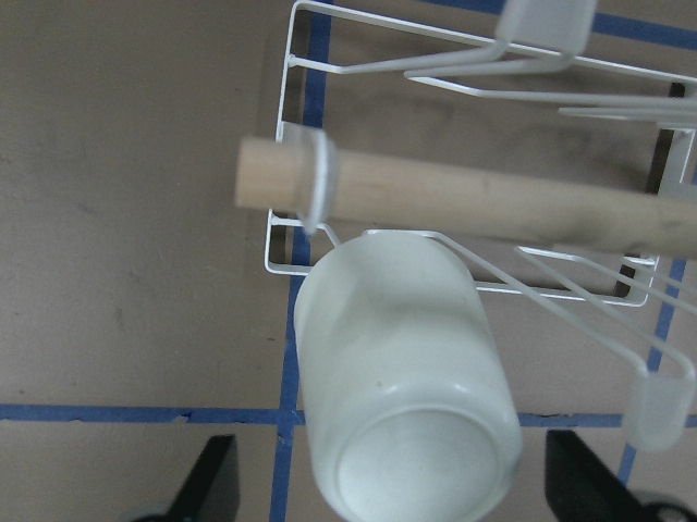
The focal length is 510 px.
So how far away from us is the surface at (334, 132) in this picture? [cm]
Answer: About 26.1 cm
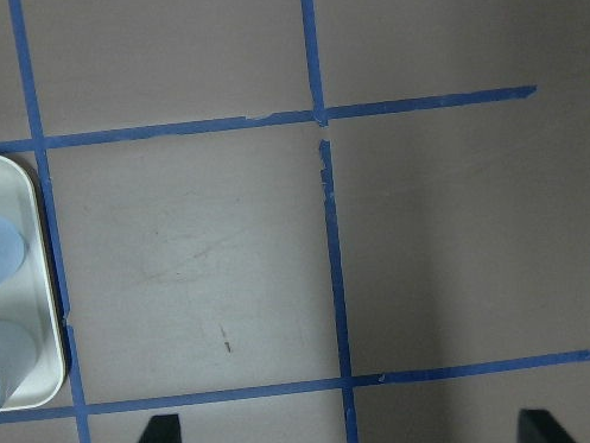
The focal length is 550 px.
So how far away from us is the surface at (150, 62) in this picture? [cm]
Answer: About 46.2 cm
